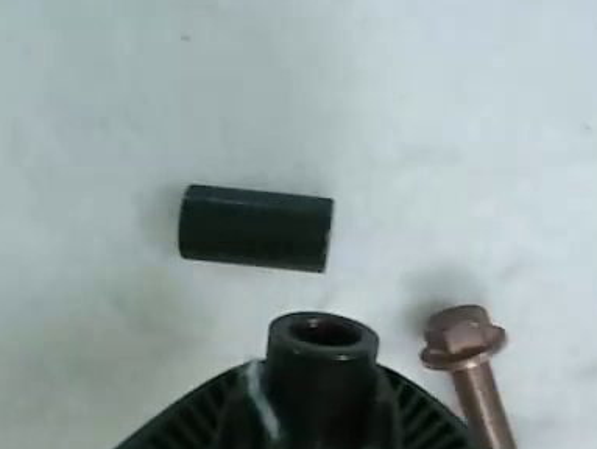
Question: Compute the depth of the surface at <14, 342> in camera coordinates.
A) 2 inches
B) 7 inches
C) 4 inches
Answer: B)

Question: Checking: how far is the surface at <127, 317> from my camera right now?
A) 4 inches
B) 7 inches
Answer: B)

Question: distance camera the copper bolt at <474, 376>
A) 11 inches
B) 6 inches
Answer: B)

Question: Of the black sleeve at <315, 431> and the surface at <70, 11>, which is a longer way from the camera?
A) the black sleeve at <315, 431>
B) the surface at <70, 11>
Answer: B)

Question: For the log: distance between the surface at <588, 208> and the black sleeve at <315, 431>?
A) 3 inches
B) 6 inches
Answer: A)

